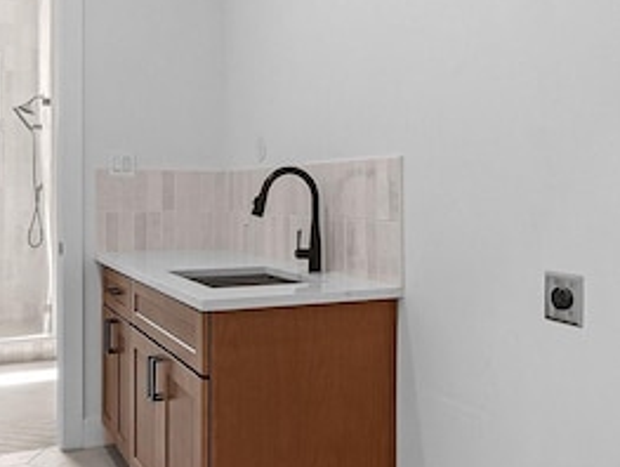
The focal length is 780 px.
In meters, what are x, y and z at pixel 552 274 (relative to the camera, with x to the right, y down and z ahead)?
(0.53, 0.09, 1.67)

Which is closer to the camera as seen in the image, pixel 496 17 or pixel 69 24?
pixel 496 17

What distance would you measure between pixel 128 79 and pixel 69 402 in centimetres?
144

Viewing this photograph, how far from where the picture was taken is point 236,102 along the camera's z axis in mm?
3483

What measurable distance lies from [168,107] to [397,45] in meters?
1.60

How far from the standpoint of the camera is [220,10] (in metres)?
3.66

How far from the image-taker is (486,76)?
73.3 inches

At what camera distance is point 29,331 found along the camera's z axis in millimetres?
5624

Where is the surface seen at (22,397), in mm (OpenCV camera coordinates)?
(-1595, 912, 4399)

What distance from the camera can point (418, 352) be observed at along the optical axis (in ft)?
7.05

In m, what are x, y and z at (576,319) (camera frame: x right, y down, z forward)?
(0.55, 0.18, 1.61)

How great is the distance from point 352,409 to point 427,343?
28 cm

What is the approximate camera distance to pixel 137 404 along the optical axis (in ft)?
9.05

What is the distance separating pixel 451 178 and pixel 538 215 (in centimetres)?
34

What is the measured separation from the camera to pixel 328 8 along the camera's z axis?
8.67 ft

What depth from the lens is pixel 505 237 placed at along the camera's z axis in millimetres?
1812

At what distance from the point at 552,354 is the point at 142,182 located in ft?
7.51

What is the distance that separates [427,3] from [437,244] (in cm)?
65

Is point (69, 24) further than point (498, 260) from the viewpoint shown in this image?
Yes

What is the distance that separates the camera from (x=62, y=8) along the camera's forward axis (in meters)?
3.37
